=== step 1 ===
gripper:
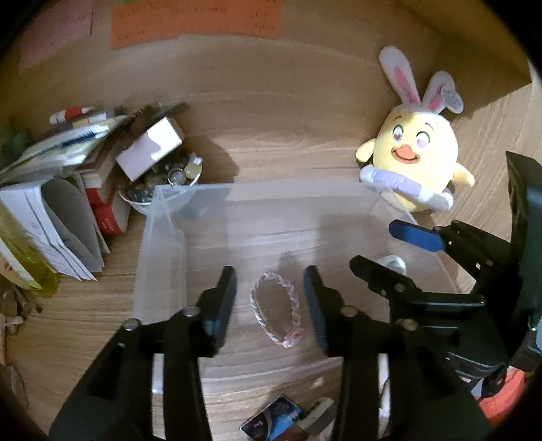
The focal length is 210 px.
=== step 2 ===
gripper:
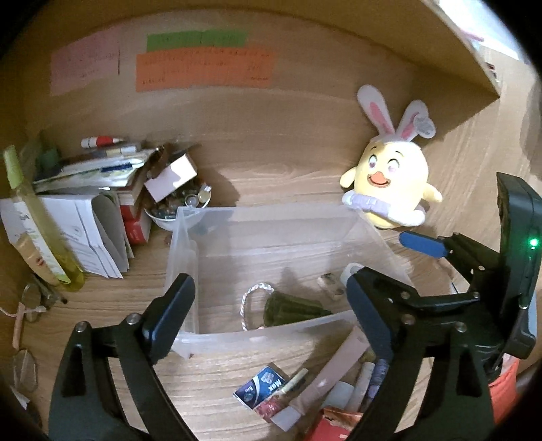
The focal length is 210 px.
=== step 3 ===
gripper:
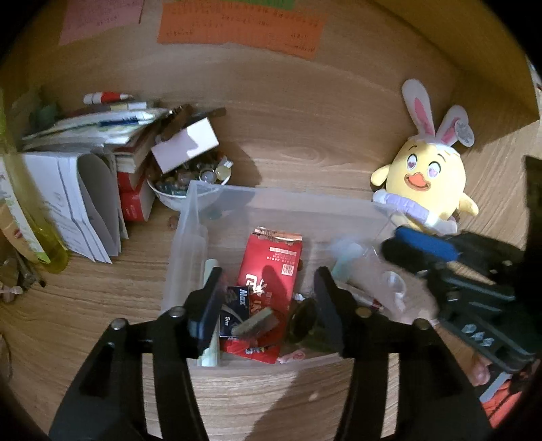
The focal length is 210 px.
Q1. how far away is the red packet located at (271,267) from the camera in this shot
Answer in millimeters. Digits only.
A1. 194

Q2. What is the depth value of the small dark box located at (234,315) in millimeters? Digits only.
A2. 163

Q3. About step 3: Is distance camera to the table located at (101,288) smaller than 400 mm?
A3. yes

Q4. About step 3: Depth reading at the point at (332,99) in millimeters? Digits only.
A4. 266

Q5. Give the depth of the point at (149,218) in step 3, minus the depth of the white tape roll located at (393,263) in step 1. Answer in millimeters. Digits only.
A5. 35

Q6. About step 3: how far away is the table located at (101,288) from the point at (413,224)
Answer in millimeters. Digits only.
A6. 435

